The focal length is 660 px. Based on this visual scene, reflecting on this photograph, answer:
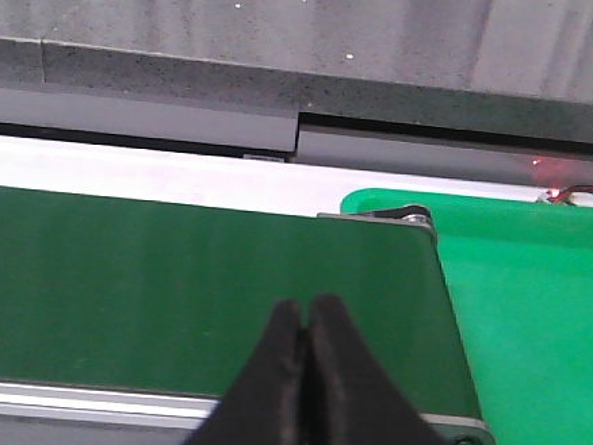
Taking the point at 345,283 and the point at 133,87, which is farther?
the point at 133,87

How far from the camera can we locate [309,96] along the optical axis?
1.907ft

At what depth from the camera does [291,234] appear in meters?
0.412

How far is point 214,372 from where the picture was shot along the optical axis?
319mm

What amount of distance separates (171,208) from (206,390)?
0.143m

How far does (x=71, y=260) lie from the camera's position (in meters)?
0.369

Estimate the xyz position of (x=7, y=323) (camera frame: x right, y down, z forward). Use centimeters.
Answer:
(-13.8, 4.8, 32.8)

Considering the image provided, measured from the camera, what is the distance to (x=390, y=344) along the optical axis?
1.133ft

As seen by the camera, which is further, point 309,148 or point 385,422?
point 309,148

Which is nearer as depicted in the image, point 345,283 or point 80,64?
point 345,283

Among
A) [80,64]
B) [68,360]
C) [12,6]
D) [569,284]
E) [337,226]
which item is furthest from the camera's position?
[12,6]

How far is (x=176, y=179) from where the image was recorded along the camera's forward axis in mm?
580

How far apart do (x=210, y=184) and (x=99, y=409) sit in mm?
297

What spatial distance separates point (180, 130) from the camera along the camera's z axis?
0.610 metres

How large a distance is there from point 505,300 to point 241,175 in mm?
249

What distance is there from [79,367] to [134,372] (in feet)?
0.082

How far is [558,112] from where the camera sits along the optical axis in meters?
0.587

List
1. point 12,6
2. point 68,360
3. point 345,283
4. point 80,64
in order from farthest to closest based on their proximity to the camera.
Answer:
point 12,6
point 80,64
point 345,283
point 68,360

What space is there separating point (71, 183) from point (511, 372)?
1.215 ft

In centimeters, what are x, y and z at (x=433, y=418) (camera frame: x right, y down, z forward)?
(6.2, 8.8, 30.9)

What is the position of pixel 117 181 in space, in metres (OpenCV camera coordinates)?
(-0.152, -0.035, 0.568)

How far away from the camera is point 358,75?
57.7 centimetres

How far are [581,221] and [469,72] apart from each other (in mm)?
172
